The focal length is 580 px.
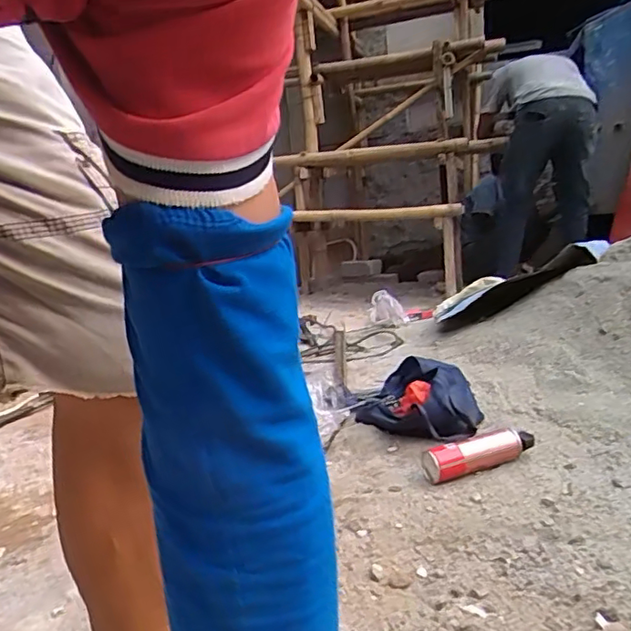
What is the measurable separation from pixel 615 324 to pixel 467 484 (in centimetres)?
89.2

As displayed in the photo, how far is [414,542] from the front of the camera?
94.9 cm

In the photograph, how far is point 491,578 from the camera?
2.778 feet

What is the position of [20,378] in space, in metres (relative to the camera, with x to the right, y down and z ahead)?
(-0.200, 0.043, 0.393)

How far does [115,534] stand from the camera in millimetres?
461

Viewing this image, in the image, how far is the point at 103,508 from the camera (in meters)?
0.45

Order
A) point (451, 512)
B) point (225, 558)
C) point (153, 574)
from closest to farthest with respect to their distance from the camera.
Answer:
1. point (225, 558)
2. point (153, 574)
3. point (451, 512)

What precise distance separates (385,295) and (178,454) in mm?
2172

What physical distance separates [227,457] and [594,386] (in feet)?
4.71

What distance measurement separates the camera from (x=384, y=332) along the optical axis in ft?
7.45

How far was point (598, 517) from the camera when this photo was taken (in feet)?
3.24

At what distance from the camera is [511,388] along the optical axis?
1554mm

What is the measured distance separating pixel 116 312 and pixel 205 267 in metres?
0.20

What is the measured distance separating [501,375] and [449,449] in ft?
1.95

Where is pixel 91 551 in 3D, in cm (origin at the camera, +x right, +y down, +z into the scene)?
(-18.3, 19.3, 47.5)

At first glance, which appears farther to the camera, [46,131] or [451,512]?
[451,512]

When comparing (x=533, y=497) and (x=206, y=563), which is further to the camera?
(x=533, y=497)

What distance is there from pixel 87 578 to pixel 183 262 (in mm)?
406

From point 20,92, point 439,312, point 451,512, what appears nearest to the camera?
point 20,92

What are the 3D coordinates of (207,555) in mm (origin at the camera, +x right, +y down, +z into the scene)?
(-47, 104, 251)

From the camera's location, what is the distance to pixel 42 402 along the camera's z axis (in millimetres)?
1864

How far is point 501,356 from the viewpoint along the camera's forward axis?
70.26 inches
